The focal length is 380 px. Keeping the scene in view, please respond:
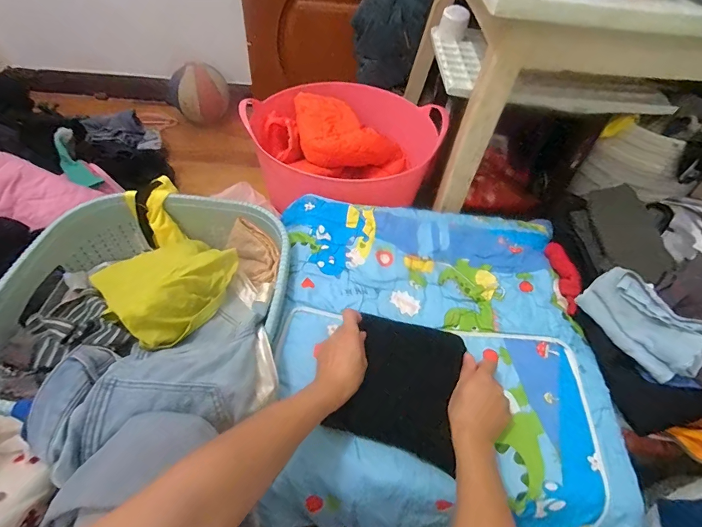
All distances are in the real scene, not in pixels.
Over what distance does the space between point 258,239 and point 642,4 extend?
27.84 inches

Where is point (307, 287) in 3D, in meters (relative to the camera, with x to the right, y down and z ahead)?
(-0.072, 0.040, 0.636)

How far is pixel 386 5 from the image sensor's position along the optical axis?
1.159 m

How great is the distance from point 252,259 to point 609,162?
840 millimetres

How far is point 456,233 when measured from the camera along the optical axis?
73.5 centimetres

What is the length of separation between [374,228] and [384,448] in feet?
1.286

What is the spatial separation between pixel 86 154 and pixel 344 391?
3.351 ft

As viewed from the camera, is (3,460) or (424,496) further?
(3,460)

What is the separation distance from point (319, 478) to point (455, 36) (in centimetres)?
97.8

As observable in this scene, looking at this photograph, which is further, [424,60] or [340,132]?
[424,60]

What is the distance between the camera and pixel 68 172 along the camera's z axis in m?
1.005

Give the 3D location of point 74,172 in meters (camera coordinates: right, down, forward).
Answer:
(-0.737, -0.243, 1.016)

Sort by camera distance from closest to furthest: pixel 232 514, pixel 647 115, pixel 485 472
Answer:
pixel 232 514, pixel 485 472, pixel 647 115

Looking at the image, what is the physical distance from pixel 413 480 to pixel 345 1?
1.460 metres

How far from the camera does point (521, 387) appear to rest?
55.5cm

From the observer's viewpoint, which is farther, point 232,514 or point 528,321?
point 528,321

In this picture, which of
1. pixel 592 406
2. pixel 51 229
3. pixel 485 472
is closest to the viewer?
pixel 485 472

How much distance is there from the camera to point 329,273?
2.159 ft

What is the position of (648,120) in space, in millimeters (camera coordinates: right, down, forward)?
(641, -307, 823)

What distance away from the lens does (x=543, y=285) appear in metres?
0.671

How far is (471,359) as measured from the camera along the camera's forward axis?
545 mm

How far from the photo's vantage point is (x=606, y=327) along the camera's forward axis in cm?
58.3

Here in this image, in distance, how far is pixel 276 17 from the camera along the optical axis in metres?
1.333
